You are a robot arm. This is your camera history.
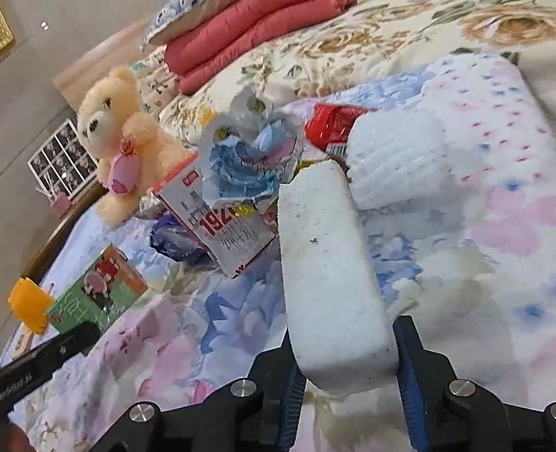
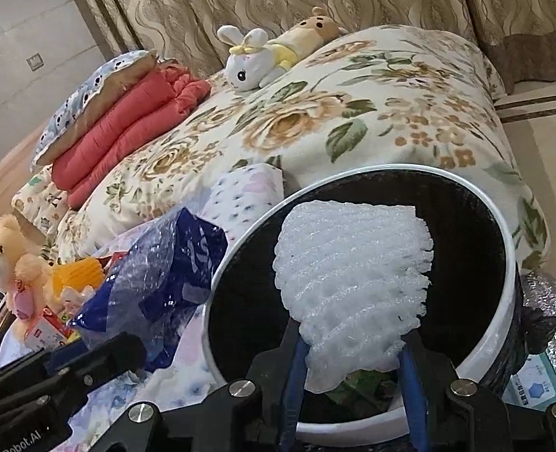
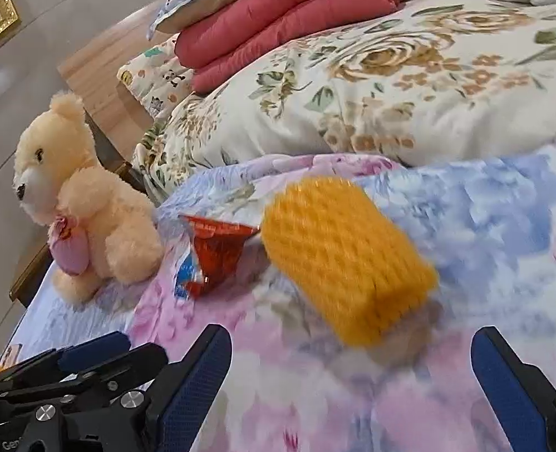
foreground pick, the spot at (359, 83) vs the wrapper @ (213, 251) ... The wrapper @ (213, 251)
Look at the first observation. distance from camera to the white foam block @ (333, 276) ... 99 millimetres
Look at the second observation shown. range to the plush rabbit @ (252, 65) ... 792 millimetres
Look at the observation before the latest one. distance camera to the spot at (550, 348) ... 316 millimetres
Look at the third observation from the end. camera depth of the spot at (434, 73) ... 338 millimetres
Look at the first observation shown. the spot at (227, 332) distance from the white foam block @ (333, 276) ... 135 millimetres
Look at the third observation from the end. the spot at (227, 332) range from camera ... 213 millimetres
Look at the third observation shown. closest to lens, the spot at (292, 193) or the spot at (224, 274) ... The spot at (292, 193)
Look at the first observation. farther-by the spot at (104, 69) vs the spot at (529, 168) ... 989 millimetres
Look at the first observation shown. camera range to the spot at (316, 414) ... 140 millimetres
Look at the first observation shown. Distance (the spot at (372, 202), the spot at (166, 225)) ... 173 millimetres
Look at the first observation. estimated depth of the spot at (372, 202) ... 187 millimetres
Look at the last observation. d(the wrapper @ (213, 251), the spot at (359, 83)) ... 263 millimetres
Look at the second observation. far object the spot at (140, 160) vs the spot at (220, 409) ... The spot at (140, 160)
